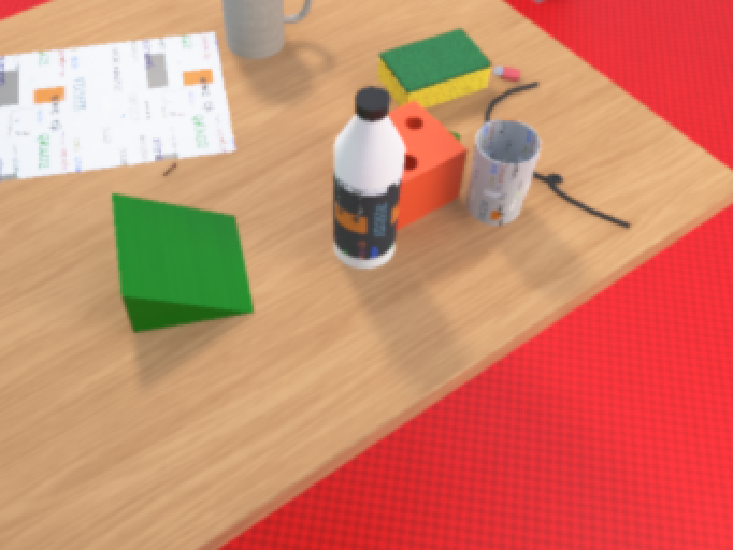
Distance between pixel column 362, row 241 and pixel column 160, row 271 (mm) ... 195
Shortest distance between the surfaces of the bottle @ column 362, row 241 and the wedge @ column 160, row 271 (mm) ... 92
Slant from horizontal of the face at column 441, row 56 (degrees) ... 0
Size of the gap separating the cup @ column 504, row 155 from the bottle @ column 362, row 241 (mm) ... 86
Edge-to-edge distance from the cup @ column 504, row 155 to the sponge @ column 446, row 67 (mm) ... 130
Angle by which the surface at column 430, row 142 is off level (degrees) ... 0
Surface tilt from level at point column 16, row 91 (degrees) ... 0
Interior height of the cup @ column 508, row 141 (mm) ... 89
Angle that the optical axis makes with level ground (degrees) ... 53
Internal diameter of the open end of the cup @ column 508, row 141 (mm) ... 61
